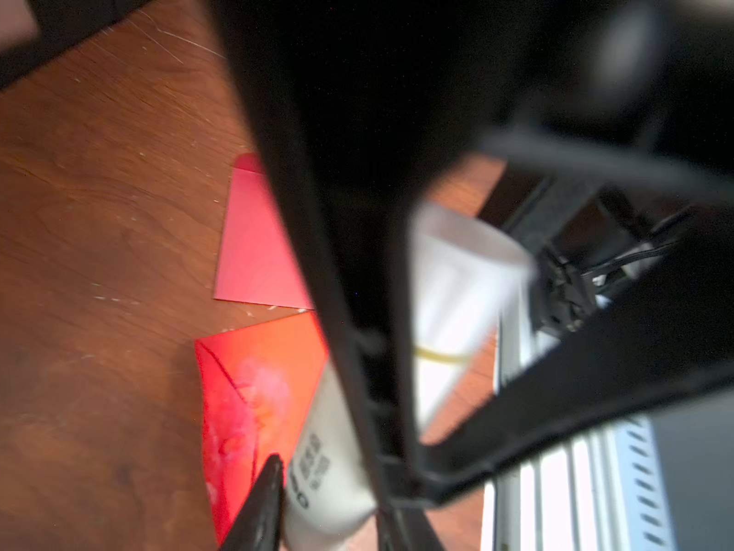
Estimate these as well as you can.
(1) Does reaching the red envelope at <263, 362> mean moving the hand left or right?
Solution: left
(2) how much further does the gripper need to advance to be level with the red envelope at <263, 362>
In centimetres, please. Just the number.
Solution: 9.0
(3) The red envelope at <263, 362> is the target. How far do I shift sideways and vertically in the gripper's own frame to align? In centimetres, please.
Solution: left 4.3 / down 4.0
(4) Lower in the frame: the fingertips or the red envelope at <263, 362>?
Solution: the fingertips
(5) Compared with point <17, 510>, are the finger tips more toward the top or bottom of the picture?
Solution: top
